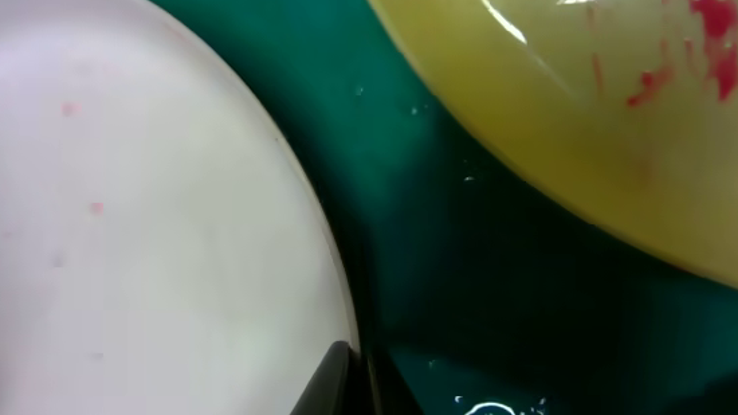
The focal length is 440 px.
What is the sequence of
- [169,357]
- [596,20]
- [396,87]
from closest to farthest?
[596,20] → [396,87] → [169,357]

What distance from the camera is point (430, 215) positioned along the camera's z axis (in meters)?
0.10

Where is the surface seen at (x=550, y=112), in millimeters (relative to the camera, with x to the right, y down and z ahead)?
(36, -19, 86)

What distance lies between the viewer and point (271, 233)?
0.369ft

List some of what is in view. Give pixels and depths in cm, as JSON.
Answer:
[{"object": "tray floor", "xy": [470, 275], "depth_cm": 9.9}]

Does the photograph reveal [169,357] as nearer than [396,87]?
No

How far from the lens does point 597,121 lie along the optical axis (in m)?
0.08

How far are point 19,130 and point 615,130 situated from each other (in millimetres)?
163

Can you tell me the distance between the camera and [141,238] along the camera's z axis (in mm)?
123

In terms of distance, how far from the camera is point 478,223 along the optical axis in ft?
0.32

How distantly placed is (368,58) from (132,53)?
6.6 cm

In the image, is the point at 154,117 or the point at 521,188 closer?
the point at 521,188

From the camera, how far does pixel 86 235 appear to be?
0.13 meters

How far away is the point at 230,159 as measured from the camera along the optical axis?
113 mm

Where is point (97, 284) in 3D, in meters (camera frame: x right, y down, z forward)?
(-0.082, 0.023, 0.129)

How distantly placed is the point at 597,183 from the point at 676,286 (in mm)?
25

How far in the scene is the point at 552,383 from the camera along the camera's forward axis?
0.313 feet
